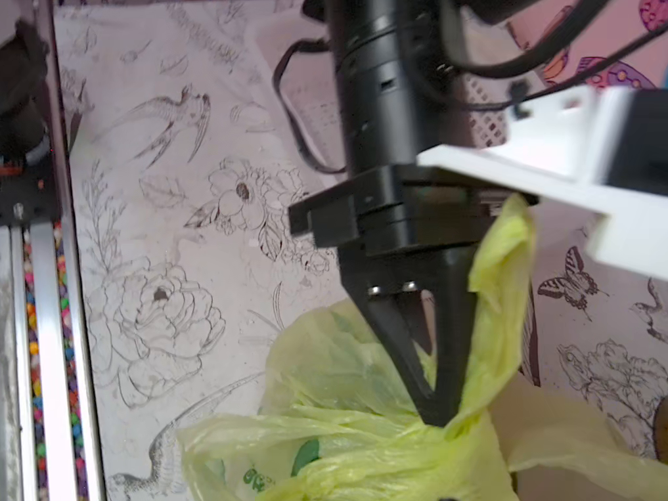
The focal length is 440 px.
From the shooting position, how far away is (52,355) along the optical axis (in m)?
0.38

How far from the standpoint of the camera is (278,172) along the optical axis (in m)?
0.55

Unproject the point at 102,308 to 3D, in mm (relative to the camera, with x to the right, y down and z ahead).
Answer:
(-231, 53, 413)

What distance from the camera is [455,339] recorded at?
18.0cm

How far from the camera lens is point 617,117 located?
13.2 centimetres

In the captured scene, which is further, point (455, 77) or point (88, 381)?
point (88, 381)

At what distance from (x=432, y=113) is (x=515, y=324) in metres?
0.08

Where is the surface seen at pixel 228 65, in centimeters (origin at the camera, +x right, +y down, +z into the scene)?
(-14.9, -23.8, 61.6)

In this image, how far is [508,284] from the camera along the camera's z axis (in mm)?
174

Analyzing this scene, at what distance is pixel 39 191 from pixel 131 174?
0.317 feet

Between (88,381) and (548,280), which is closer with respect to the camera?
(88,381)

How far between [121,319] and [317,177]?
0.28m

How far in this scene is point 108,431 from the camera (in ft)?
1.19

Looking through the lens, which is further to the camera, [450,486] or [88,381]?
[88,381]

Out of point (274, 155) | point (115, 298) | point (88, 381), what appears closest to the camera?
point (88, 381)

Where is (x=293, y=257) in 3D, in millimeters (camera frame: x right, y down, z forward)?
(-48, 8, 496)

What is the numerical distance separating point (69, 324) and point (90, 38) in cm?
38.8

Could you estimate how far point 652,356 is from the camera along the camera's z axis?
55.3 centimetres

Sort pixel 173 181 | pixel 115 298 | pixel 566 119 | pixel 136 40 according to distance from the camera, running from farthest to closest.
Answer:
1. pixel 136 40
2. pixel 173 181
3. pixel 115 298
4. pixel 566 119

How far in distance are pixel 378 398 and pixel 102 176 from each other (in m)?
0.42

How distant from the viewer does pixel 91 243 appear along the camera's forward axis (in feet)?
1.45

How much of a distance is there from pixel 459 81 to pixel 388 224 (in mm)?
77

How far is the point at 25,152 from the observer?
449 mm
